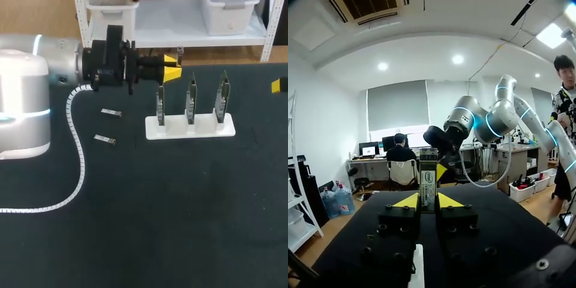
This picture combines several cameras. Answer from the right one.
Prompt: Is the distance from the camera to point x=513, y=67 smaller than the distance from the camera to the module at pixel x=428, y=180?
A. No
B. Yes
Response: A. No

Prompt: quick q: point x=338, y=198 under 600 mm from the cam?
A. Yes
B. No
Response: B. No

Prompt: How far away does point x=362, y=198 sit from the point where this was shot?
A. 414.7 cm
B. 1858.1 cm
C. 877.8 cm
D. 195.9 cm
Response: D. 195.9 cm

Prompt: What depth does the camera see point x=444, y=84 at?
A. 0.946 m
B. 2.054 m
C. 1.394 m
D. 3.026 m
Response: D. 3.026 m

